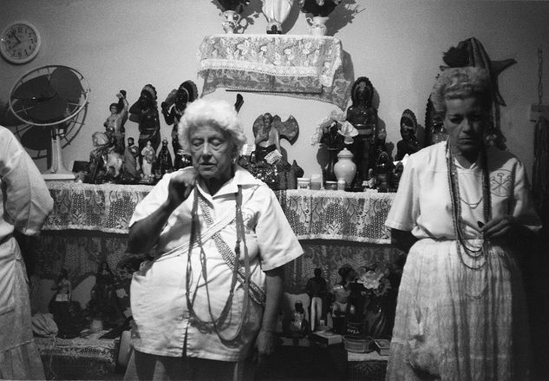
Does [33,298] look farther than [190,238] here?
Yes

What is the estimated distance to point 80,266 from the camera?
8.27 ft

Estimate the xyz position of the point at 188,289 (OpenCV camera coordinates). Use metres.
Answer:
(-0.26, 0.30, 1.32)

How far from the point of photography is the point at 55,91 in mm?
2215

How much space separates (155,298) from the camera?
1.34 metres

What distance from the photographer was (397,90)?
2412 millimetres

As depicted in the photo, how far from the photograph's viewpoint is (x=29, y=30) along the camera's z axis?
6.68 ft

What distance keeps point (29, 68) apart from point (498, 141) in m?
2.13

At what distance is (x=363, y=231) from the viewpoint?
2193 millimetres

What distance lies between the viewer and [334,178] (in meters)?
2.46

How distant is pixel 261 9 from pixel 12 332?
211 centimetres

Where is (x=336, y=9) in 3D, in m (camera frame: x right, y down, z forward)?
(0.36, -1.06, 2.54)

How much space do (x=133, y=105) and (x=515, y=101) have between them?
6.46 feet

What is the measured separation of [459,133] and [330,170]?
48.3 inches

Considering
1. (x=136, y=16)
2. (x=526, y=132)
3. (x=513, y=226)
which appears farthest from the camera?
(x=136, y=16)

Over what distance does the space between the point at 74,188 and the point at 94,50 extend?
2.38 ft

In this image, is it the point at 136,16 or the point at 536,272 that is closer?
the point at 536,272

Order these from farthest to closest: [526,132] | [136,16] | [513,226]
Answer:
1. [136,16]
2. [526,132]
3. [513,226]

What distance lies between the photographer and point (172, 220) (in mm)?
1381

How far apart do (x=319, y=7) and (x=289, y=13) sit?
0.21m

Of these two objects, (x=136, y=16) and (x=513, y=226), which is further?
(x=136, y=16)

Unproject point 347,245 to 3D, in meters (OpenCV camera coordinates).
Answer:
(0.42, 0.31, 2.47)

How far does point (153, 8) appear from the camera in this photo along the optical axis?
2.25 m
